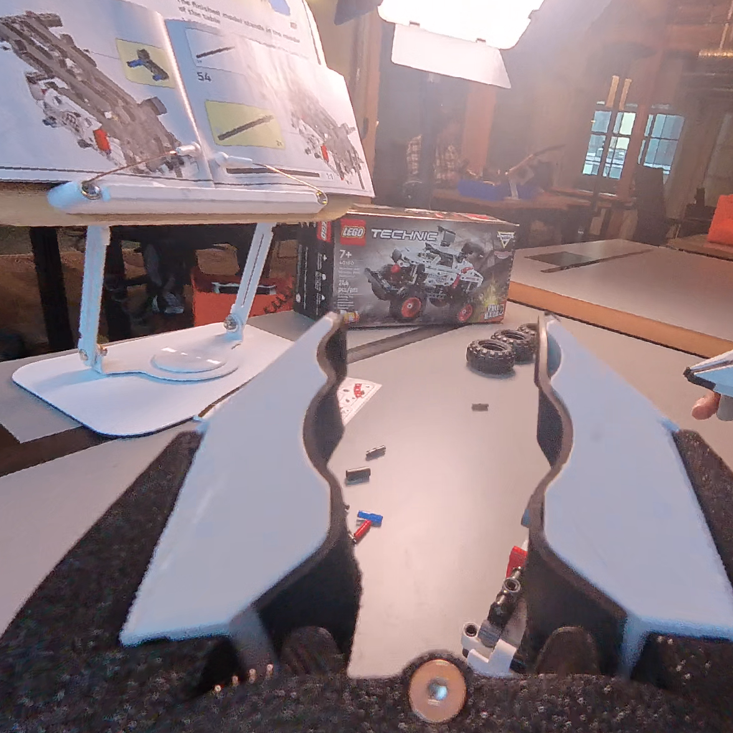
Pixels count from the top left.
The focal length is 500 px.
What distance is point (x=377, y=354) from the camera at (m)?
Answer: about 0.57 m
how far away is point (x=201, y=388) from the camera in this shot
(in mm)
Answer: about 461 mm
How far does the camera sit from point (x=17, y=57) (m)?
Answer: about 0.34 m
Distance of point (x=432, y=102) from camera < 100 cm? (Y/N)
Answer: Y
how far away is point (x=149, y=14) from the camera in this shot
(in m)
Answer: about 0.40 m
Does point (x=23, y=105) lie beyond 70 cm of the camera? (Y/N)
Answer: N
